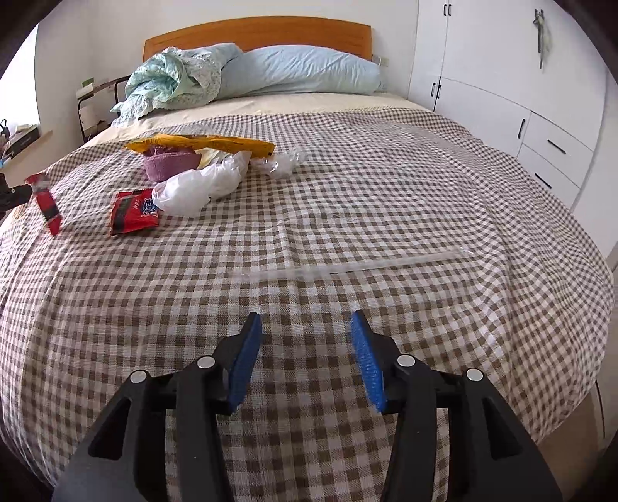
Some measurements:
Q1. So how far away from us is the point at (454,351) in this picture? Give it in inches.
A1. 5.2 inches

Q2. So how far away from us is the point at (353,98) in this picture? Give it in inches.
A2. 35.6 inches

Q3. So how far away from us is the point at (381,158) in this picture? Give it in inches.
A3. 14.4 inches

Q4. So how far away from us is the point at (185,324) in this picture? Give it in inches.
A4. 4.9 inches

